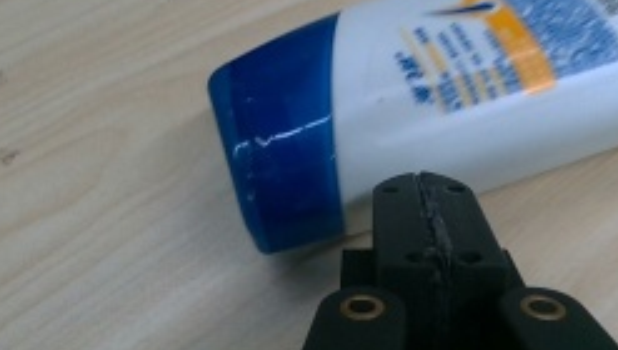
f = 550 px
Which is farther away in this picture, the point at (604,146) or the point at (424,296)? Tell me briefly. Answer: The point at (604,146) is the more distant one.
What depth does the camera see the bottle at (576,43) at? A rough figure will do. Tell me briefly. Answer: It's roughly 12 centimeters from the lens.
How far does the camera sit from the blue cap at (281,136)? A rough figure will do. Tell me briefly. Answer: Depth: 12 centimeters.
